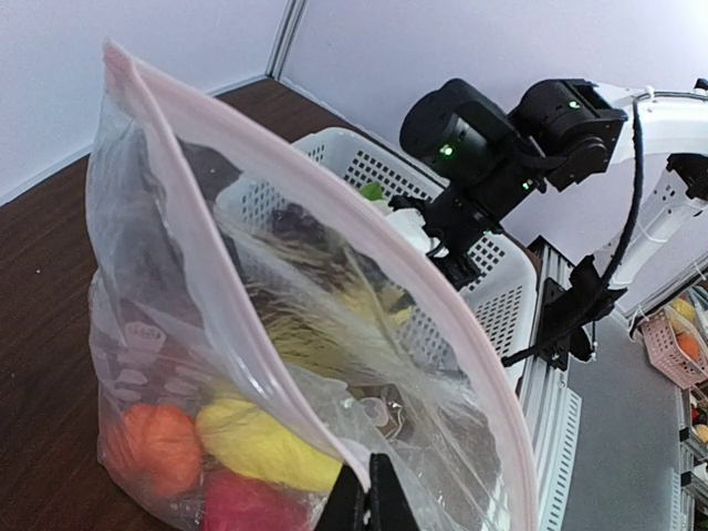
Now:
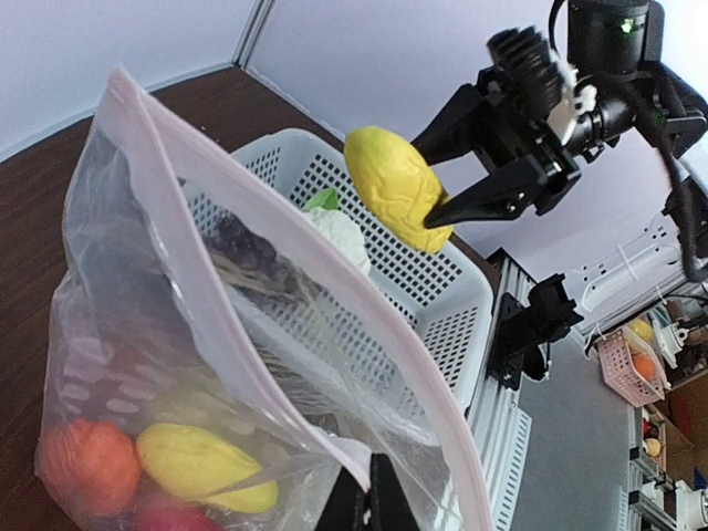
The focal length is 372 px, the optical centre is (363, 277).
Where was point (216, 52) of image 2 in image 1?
[249, 65]
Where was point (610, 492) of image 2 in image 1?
[662, 474]
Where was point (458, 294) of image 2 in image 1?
[503, 276]
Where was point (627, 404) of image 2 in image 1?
[674, 385]
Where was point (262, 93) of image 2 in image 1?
[298, 101]
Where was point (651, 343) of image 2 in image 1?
[693, 322]
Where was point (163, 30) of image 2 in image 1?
[199, 46]
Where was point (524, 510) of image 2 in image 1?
[579, 488]
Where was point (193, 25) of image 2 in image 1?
[227, 41]
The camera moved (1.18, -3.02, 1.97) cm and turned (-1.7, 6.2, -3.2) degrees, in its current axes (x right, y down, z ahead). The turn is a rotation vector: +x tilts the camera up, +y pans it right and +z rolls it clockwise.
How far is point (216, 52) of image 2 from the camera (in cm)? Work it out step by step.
In image 1: (249, 65)
Lens distortion: too large to triangulate
Depth by eye ~ 61.5 cm
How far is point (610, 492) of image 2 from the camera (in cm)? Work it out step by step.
In image 1: (662, 474)
Lens distortion: too large to triangulate
Depth by eye ~ 53.5 cm
